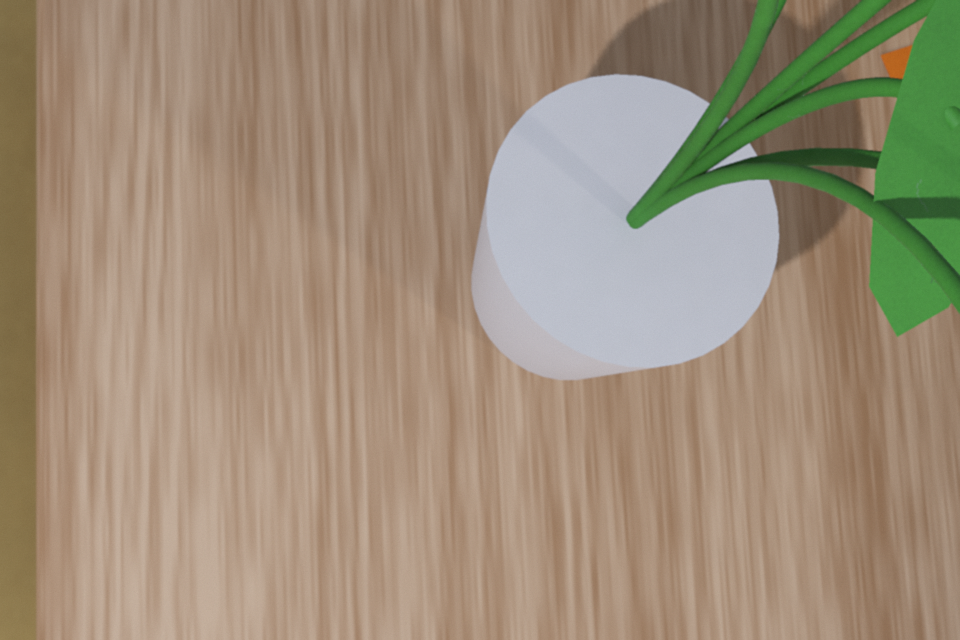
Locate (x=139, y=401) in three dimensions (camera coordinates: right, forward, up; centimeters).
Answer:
(-9.6, 58.3, -2.3)

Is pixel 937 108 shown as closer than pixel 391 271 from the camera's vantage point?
Yes

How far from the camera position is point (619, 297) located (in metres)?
0.54

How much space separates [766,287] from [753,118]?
9.3 cm

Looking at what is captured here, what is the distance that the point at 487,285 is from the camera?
0.57 m

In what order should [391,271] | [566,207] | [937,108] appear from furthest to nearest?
[391,271], [566,207], [937,108]

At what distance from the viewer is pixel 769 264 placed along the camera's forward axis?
0.56 meters

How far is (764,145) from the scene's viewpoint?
64.5cm

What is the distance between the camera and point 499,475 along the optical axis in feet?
1.97

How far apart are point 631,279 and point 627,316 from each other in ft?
0.03

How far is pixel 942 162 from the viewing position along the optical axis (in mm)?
401

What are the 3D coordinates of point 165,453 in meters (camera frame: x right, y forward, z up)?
(-0.088, 0.582, -0.037)

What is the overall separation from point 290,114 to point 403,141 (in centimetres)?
3.5

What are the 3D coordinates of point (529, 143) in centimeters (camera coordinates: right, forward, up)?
(1.3, 54.9, 4.7)

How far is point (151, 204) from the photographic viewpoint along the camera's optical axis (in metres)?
0.60

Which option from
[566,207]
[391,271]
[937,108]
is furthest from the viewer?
[391,271]

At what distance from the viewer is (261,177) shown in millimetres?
607

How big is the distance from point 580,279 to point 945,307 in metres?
0.15

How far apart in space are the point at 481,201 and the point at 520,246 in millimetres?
81

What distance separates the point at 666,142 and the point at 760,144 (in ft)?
0.31

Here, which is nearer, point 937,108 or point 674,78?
point 937,108

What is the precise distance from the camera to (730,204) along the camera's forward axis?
0.56 meters
